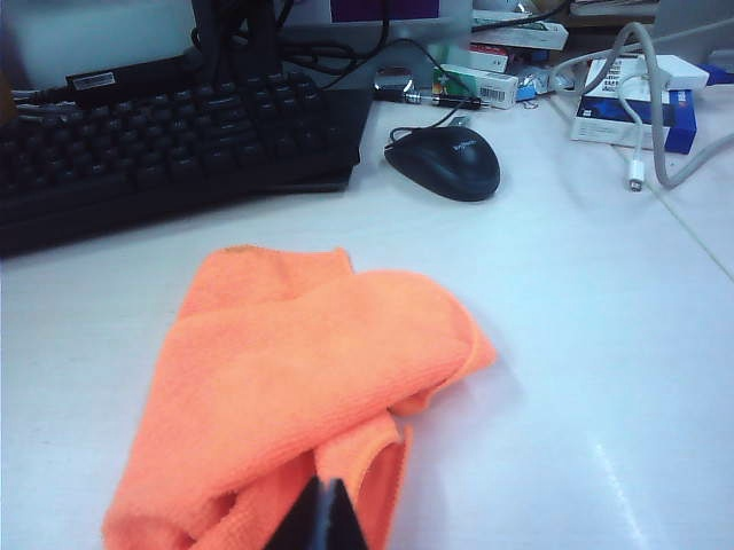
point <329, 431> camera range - 203 mm.
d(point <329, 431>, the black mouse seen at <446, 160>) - 250 mm.
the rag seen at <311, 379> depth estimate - 225 mm.
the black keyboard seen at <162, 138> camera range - 404 mm.
